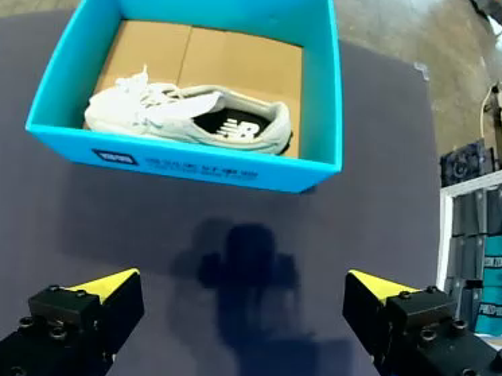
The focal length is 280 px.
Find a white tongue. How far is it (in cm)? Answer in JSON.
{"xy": [191, 107], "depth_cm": 31.7}
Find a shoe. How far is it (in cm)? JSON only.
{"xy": [137, 111], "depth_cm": 33.3}
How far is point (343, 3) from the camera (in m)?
1.64
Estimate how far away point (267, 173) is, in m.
0.34
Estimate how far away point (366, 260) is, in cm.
42.3
